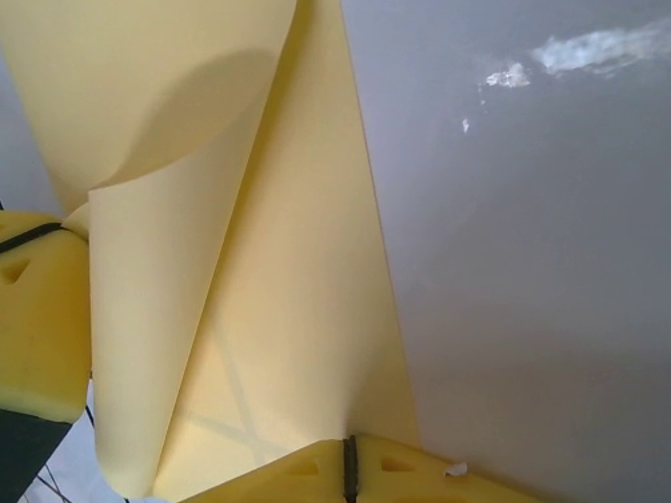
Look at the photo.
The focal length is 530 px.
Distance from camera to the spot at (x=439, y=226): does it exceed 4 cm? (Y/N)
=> Y
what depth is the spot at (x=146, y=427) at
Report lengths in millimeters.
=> about 116 mm
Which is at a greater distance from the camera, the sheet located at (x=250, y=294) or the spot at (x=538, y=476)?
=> the sheet located at (x=250, y=294)
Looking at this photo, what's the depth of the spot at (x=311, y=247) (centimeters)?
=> about 8.1 cm
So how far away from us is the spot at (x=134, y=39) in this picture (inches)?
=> about 3.5 in
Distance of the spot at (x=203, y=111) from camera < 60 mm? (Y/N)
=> N
